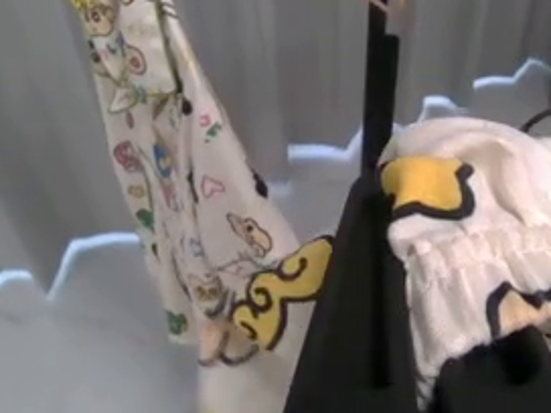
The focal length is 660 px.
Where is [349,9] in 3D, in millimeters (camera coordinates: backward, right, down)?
(-1534, 178, -465)

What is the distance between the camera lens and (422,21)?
1.682 metres

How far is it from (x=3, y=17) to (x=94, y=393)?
27.94 inches

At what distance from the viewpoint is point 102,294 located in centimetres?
148.8

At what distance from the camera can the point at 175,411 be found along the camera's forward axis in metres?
1.273

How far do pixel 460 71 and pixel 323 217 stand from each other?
2.115ft

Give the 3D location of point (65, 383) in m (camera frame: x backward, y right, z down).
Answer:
(-1.338, -0.404, 0.347)

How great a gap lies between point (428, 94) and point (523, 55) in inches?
15.46

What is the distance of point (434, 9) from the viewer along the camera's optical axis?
1.677 meters

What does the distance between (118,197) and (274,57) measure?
47.1cm

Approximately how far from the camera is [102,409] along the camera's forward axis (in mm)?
1287

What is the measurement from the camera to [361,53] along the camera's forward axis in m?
1.646

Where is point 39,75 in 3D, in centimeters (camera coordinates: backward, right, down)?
(-125.7, -42.9, -24.1)

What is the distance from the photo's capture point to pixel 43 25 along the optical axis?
119.4 cm

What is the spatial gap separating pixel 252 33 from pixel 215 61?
0.100 meters

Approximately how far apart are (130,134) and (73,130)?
71.2cm

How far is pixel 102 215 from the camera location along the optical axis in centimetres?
154.2

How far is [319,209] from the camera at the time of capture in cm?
168.2
